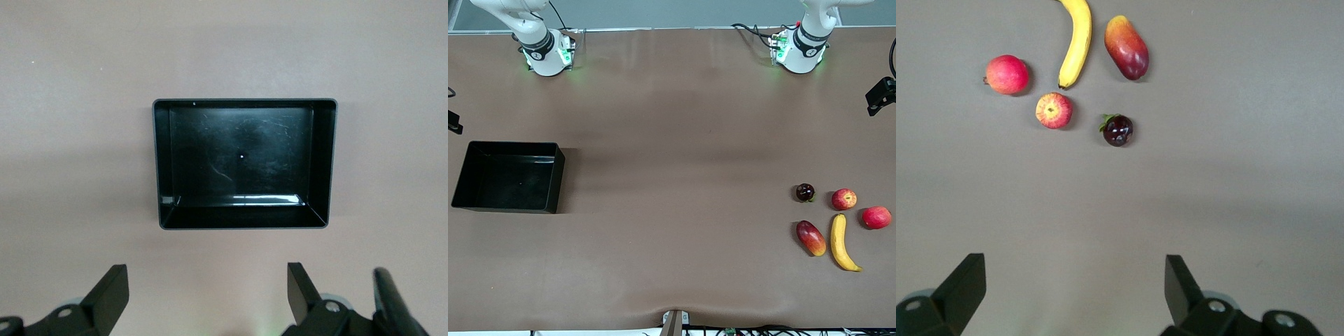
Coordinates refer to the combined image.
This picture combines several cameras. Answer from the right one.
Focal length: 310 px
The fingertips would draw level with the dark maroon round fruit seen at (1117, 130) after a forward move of 42 centimetres.
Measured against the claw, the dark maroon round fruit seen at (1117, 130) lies right.
